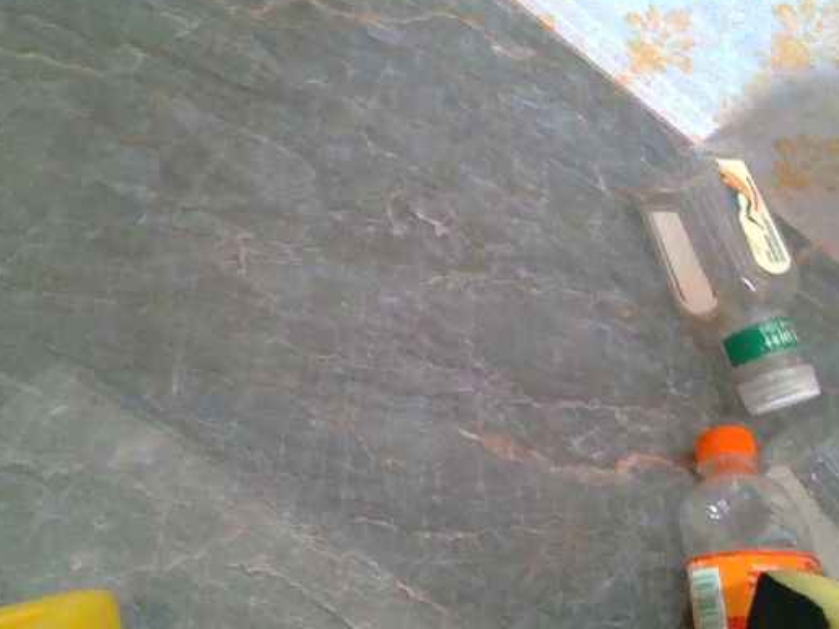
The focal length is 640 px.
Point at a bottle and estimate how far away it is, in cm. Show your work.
Location: (727, 259)
Endpoints: (676, 164), (796, 404)
Apparent span = √((796 − 676)² + (404 − 164)²) = 268 px
Physical span ≈ 16.3 cm
Distance from the camera = focal length × physical span ÷ apparent span = 640 × 16.3 ÷ 268 = 38.9 cm
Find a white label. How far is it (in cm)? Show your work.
Location: (766, 242)
Endpoints: (728, 160), (780, 274)
Apparent span = √((780 − 728)² + (274 − 160)²) = 125 px
Physical span ≈ 7.6 cm
Distance from the camera = focal length × physical span ÷ apparent span = 640 × 7.6 ÷ 125 = 38.9 cm
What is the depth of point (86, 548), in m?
0.231
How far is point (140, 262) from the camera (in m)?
0.279
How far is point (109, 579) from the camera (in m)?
0.231
